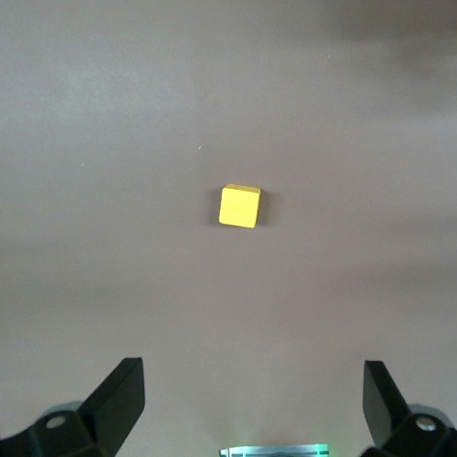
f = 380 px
Shift needed to aim at the block @ <239, 198>, excluding any forward motion, in cm?
Answer: Left: 4.3 centimetres and up: 6.7 centimetres.
At what distance from the camera does the block @ <239, 198> appear, in cm?
Answer: 50.4 centimetres.
